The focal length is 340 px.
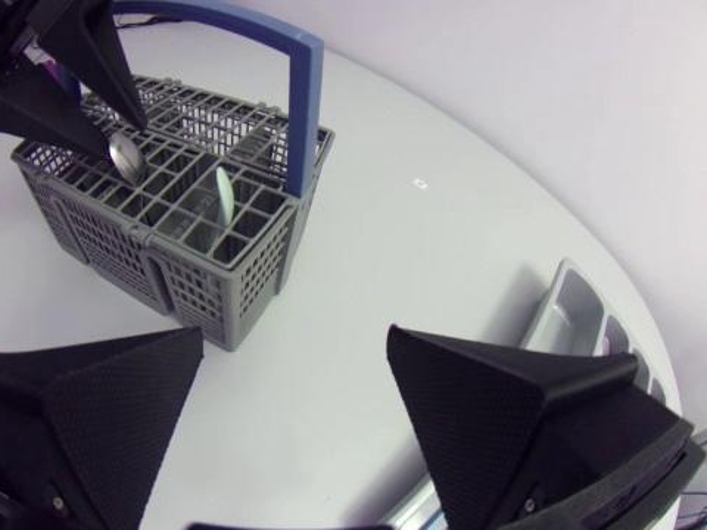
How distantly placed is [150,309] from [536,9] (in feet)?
2.29

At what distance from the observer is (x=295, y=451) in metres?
0.21

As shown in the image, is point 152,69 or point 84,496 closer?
point 84,496

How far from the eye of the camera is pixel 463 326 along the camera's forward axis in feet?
1.05

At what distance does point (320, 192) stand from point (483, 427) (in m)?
0.34

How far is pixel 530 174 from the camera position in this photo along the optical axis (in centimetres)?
57.8

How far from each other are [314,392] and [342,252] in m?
0.14

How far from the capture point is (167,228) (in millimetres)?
156

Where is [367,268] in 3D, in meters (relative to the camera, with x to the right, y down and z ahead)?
(0.014, 0.004, 0.326)

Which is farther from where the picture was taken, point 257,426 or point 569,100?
point 569,100

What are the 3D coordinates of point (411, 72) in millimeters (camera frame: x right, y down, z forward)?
(136, -396, 614)

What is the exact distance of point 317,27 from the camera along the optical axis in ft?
2.18

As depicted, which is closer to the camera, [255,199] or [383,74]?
[255,199]

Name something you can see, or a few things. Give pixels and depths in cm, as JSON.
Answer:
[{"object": "spoon", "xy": [125, 155], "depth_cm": 14.2}]

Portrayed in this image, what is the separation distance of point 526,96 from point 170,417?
2.171 feet

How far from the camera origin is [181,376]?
7.9 cm

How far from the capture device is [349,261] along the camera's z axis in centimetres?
32.5

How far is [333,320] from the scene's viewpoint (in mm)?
283
